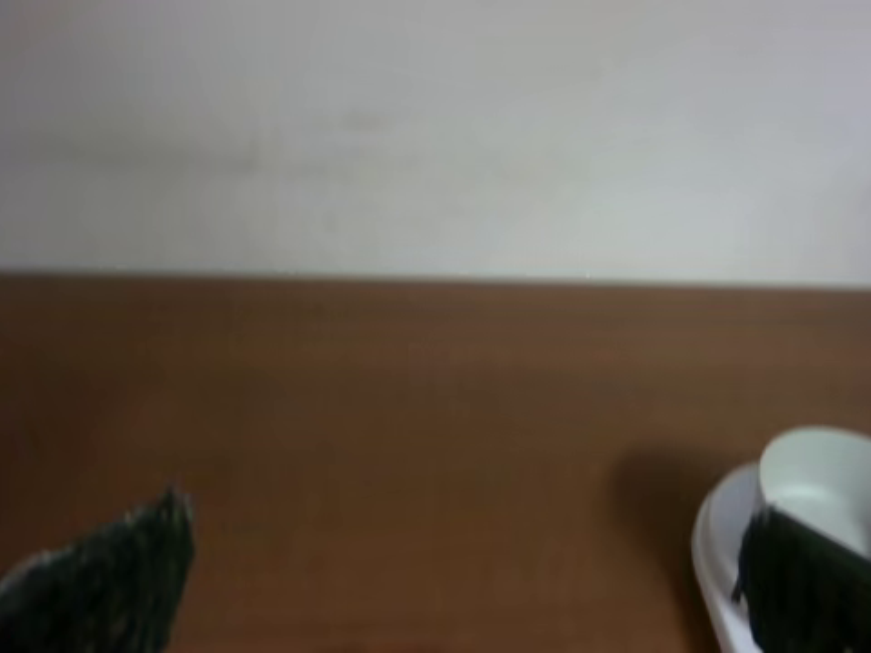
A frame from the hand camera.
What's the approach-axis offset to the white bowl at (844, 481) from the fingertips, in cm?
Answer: Around 22.9 centimetres
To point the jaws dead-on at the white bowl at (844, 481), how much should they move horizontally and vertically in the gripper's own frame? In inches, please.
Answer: Right: 9.5 inches and down: 7.3 inches
